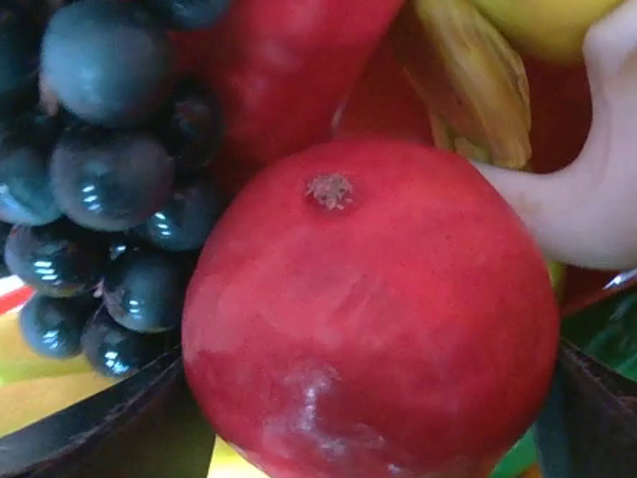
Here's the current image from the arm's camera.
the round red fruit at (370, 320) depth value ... 96 mm
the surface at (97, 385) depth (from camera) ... 161 mm
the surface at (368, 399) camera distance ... 96 mm
